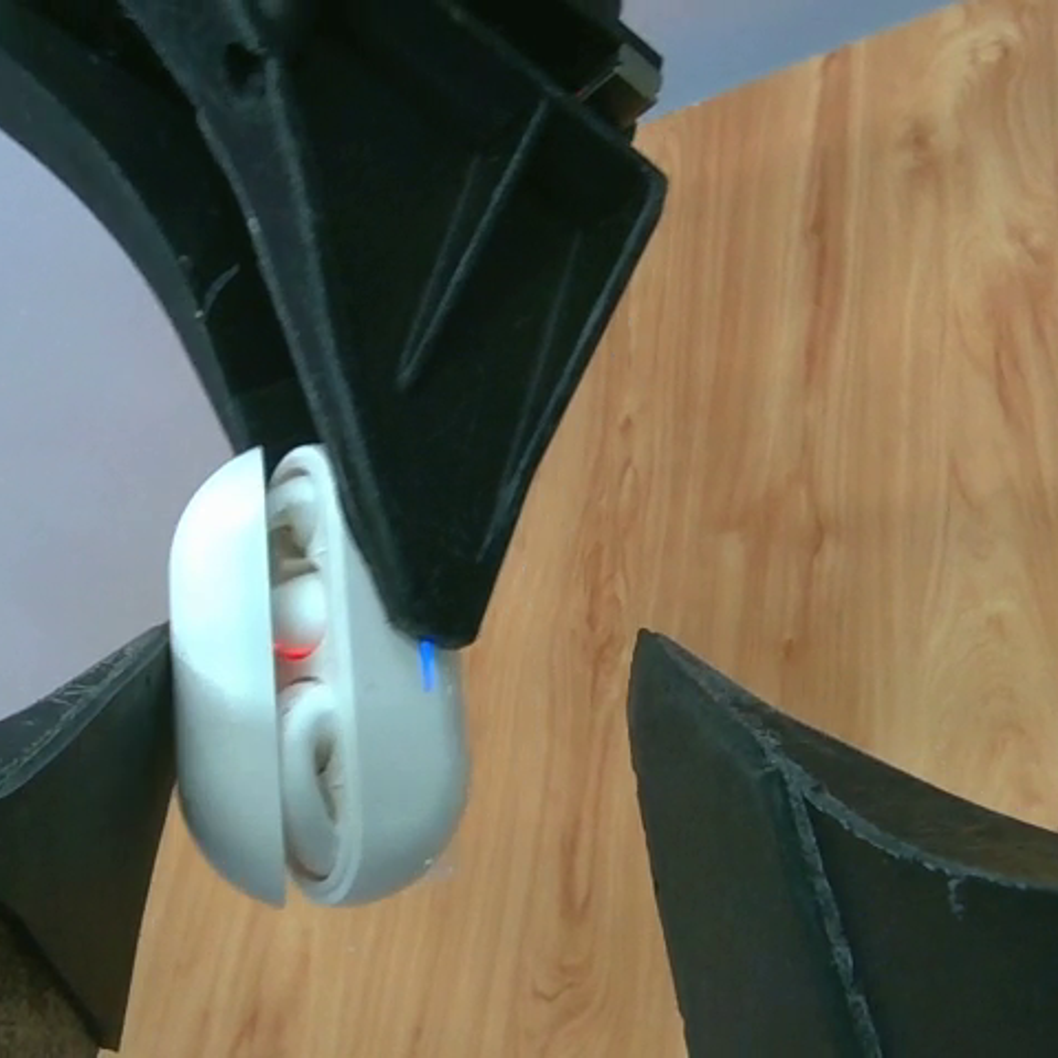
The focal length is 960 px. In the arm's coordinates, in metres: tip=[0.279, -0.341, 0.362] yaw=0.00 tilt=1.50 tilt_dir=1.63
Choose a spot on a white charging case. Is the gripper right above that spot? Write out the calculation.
White charging case: pixel (325, 750)
Going straight down, the gripper lands at: (407, 649)
Offset right in the image ≈ -0.003 m
Offset up in the image ≈ -0.020 m
Image right, in the arm's axes = (cos(yaw), sin(yaw)) = (cos(0.00), sin(0.00)) = (1.000, 0.000)
Image up, in the arm's axes = (-sin(yaw), cos(yaw)) = (0.000, 1.000)
Move = offset right * image right + offset up * image up = -0.003 * (1.000, 0.000) + (-0.020) * (0.000, 1.000) = (-0.003, -0.020) m
Goal = tip + move = (0.279, -0.341) + (-0.003, -0.020) = (0.276, -0.361) m
Length of the move = sqrt((-0.003)^2 + (-0.020)^2) = 0.02022 m
Lined up (within 0.02 m)? 0.02022 >= 0.02, so no
